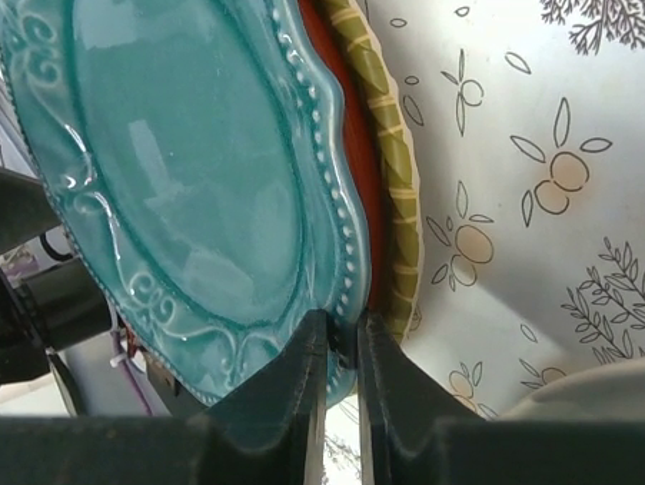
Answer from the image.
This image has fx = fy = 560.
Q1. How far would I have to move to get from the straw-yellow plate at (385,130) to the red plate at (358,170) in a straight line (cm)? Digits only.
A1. 1.4

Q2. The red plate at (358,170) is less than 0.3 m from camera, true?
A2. yes

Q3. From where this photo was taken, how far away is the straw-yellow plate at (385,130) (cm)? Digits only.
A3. 13.5

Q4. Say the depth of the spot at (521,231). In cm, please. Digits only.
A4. 14.1

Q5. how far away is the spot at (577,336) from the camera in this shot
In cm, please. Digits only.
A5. 13.9

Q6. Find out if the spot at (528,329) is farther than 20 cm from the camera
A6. no

